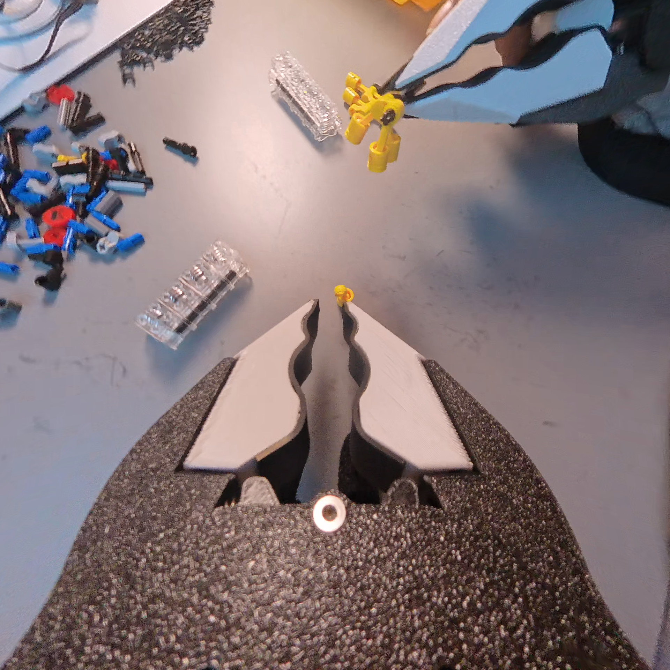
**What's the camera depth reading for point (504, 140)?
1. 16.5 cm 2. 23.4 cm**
2.

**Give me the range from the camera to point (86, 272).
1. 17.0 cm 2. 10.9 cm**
1.

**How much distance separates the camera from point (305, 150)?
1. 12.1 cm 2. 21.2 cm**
2.

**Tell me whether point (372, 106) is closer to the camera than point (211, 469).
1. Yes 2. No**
2.

